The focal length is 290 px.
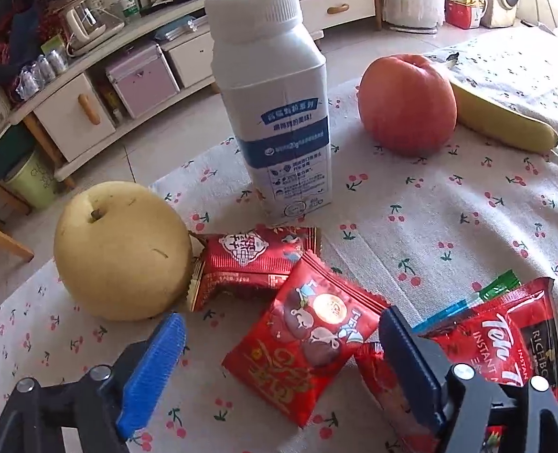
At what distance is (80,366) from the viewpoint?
152mm

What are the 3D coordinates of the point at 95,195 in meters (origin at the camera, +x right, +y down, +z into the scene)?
(-0.097, -0.017, 0.133)

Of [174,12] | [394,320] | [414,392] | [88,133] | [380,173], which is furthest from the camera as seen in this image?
[88,133]

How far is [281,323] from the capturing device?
122 mm

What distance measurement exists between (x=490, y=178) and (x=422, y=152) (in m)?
0.06

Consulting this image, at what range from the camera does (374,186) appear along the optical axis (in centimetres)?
18.9

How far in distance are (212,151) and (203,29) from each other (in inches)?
39.33

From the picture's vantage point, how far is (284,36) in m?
0.10

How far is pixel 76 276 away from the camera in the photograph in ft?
0.39

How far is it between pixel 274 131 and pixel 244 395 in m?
0.13

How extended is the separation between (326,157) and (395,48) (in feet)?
4.74

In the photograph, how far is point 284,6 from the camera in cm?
9.2

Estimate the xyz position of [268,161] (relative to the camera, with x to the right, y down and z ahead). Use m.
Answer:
(-0.005, -0.032, 0.143)

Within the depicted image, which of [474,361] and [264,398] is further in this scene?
[264,398]

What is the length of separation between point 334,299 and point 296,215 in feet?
0.22

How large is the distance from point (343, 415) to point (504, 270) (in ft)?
0.41

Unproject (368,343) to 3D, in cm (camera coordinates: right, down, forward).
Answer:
(4.0, 5.3, 12.0)

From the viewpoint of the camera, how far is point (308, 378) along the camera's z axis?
0.11 meters

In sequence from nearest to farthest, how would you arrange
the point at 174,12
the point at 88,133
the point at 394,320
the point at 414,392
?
1. the point at 414,392
2. the point at 394,320
3. the point at 174,12
4. the point at 88,133

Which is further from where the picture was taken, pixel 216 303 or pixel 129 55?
pixel 129 55

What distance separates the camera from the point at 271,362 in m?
0.12

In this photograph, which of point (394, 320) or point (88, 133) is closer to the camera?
point (394, 320)

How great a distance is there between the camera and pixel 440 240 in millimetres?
159
